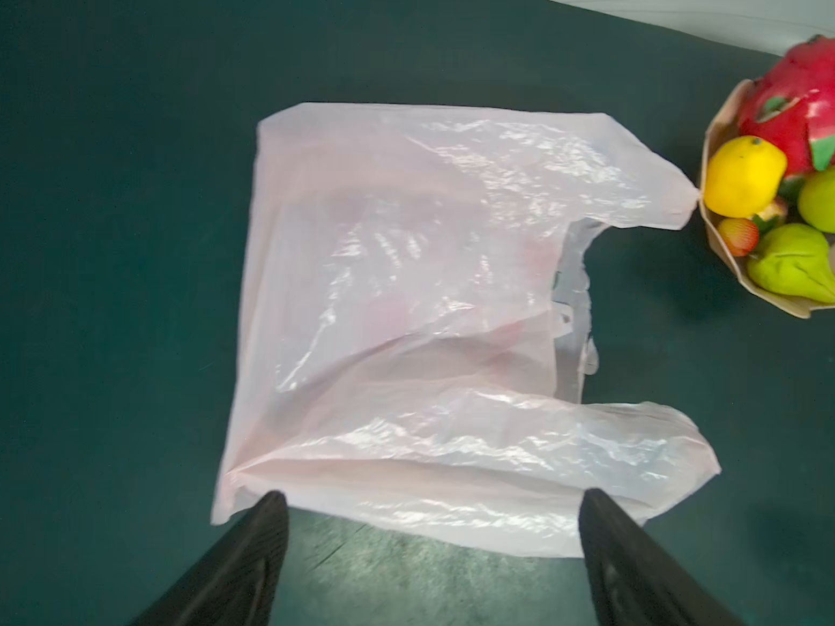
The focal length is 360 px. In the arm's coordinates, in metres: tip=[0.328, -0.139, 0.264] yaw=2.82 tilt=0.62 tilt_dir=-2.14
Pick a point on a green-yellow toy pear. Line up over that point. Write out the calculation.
Green-yellow toy pear: at (787, 266)
Going straight down, the gripper lands at: (385, 409)
Gap right in the picture: about 0.390 m
Gap up in the picture: about 0.126 m
Picture right, in the arm's axes = (cos(yaw), sin(yaw)) = (cos(2.82), sin(2.82)) = (-0.949, 0.316)
Picture up, in the arm's axes = (-sin(yaw), cos(yaw)) = (-0.316, -0.949)
Move = gap right * picture right + gap up * picture up = 0.390 * (-0.949, 0.316) + 0.126 * (-0.316, -0.949) = (-0.410, 0.004) m
Goal = tip + move = (0.328, -0.139) + (-0.410, 0.004) = (-0.082, -0.135) m
Length of the move = sqrt((-0.410)^2 + 0.004^2) = 0.410 m
Lined up before the move (within 0.02 m)? 0.410 >= 0.02, so no
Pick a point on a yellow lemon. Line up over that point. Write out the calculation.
Yellow lemon: at (747, 165)
Going straight down, the gripper lands at: (385, 409)
Gap right in the picture: about 0.327 m
Gap up in the picture: about 0.207 m
Picture right, in the arm's axes = (cos(yaw), sin(yaw)) = (cos(2.82), sin(2.82)) = (-0.949, 0.316)
Picture up, in the arm's axes = (-sin(yaw), cos(yaw)) = (-0.316, -0.949)
Move = gap right * picture right + gap up * picture up = 0.327 * (-0.949, 0.316) + 0.207 * (-0.316, -0.949) = (-0.376, -0.093) m
Goal = tip + move = (0.328, -0.139) + (-0.376, -0.093) = (-0.048, -0.232) m
Length of the move = sqrt((-0.376)^2 + (-0.093)^2) = 0.387 m
Lined up before the move (within 0.02 m)? 0.387 >= 0.02, so no
